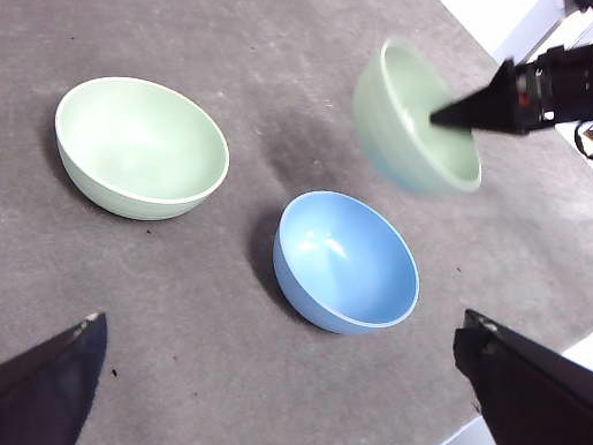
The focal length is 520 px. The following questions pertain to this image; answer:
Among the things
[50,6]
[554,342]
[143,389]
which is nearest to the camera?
[143,389]

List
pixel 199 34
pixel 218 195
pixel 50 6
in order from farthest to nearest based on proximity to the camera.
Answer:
pixel 199 34, pixel 50 6, pixel 218 195

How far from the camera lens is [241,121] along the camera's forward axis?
1.902ft

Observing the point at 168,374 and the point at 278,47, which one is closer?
the point at 168,374

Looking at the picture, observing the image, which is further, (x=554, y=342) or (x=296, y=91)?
(x=296, y=91)

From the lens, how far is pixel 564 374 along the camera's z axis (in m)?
0.098

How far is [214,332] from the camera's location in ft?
1.328

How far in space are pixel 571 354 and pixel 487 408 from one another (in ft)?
1.870

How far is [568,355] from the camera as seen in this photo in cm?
60.1

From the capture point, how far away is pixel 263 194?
527 millimetres

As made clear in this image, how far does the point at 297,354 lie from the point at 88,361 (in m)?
0.326

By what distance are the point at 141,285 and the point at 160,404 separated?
92 mm

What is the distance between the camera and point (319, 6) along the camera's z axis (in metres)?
0.853

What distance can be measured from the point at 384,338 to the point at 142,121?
0.970 feet

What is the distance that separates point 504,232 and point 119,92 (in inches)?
20.08

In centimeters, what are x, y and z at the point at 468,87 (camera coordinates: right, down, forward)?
(30.4, -24.0, 93.8)

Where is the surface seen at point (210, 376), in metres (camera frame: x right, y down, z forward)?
(-0.063, 0.113, 0.381)

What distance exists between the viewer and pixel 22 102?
454mm

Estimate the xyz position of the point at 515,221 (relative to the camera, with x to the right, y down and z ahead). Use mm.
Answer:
(300, -1, 728)

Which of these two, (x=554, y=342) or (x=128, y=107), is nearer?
(x=128, y=107)

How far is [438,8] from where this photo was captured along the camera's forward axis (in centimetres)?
111.4

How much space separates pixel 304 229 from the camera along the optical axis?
1.590 ft

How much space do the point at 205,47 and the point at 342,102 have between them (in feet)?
0.636
